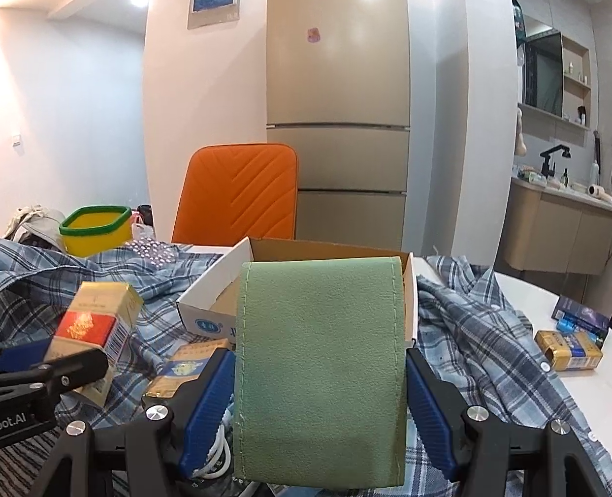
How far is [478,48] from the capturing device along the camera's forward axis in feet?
2.820

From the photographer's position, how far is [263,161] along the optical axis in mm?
689

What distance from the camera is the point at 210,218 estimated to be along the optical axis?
0.759 meters

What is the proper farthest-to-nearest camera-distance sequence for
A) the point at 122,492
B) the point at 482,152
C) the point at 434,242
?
1. the point at 434,242
2. the point at 482,152
3. the point at 122,492

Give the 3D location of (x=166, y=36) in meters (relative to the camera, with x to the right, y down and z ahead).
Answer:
(-0.833, -1.283, 1.330)

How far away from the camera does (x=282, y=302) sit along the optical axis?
12.0cm

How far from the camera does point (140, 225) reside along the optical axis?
7.786 ft

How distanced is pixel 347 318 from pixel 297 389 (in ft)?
0.110

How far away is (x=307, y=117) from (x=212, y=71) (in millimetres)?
840

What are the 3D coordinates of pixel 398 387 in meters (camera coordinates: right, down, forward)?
(0.034, 0.050, 0.099)

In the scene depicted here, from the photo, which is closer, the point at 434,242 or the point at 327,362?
the point at 327,362

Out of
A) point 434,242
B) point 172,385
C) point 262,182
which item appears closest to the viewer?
point 172,385

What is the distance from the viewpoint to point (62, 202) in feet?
6.922

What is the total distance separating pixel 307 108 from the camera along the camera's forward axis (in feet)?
3.245

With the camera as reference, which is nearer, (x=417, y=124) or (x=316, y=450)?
(x=316, y=450)

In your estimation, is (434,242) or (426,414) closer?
(426,414)

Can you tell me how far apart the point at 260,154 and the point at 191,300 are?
0.472 meters

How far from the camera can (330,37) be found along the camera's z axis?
87.8cm

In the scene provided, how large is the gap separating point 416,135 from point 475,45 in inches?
25.14

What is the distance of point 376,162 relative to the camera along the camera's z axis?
103.3cm

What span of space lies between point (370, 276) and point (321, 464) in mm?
77

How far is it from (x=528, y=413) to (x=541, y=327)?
18.7cm

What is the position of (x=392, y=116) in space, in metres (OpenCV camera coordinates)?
(0.298, -0.469, 0.965)
